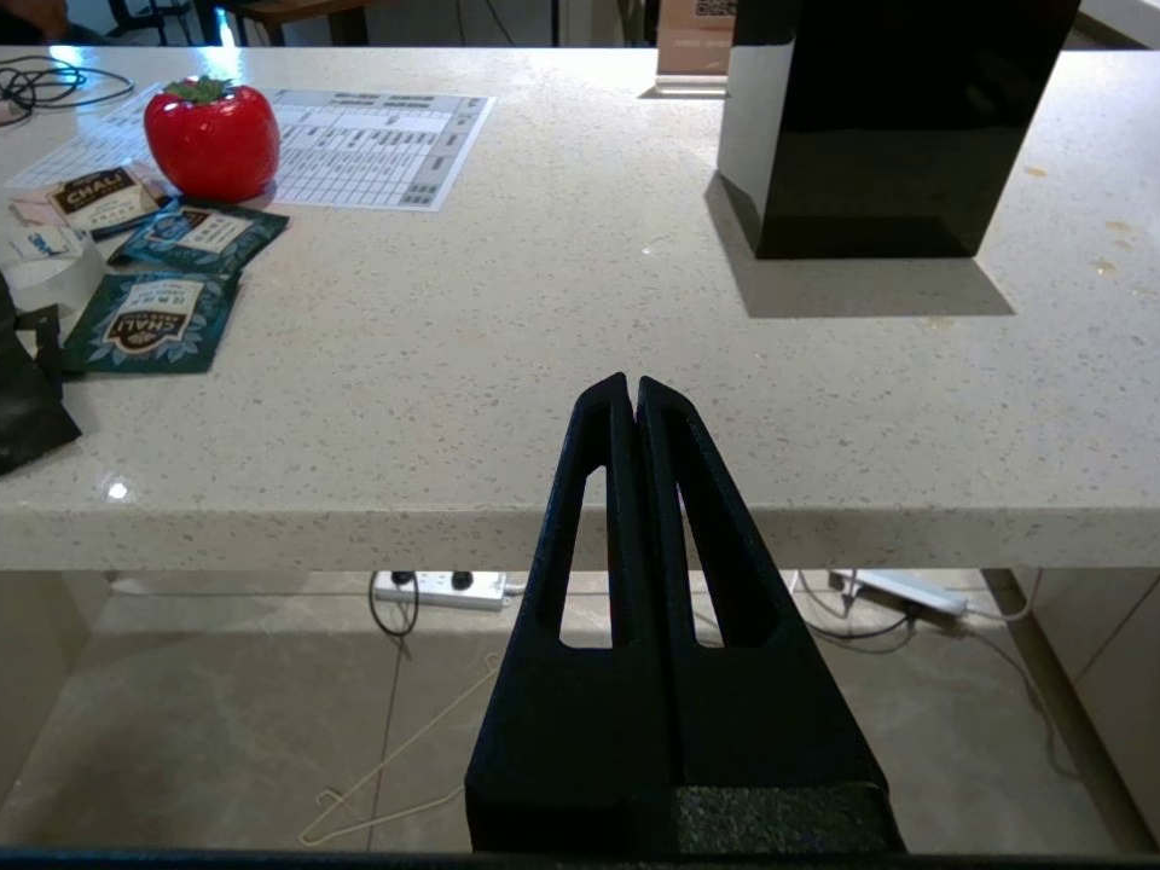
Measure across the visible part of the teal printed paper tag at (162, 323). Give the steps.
Actual size ≈ 7.5 cm
Edge pixels: (76, 323), (225, 323)
Size in pixels = 225 - 76 = 149 px
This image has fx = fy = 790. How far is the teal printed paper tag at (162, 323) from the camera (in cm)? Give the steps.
Depth = focal length * actual size / size in pixels = 790 * 7.5 / 149 = 39.8 cm
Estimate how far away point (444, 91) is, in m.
0.69
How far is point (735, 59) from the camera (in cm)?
46.6
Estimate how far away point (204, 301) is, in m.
0.41
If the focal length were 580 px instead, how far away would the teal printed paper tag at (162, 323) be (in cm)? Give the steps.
Depth = focal length * actual size / size in pixels = 580 * 7.5 / 149 = 29.2 cm
